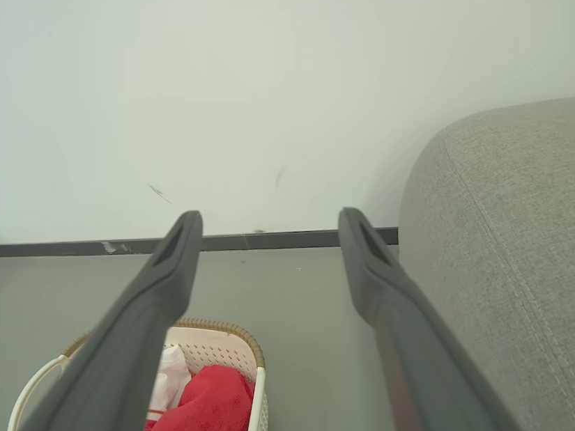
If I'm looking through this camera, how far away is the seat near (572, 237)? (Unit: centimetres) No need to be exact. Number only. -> 24
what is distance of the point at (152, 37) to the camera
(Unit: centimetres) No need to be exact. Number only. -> 49
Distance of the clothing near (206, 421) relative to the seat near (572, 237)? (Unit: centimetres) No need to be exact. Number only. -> 41
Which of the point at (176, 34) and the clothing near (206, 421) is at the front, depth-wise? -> clothing near (206, 421)
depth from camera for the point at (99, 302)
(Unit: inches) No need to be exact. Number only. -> 28
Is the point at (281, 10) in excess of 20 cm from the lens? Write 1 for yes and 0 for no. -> 1
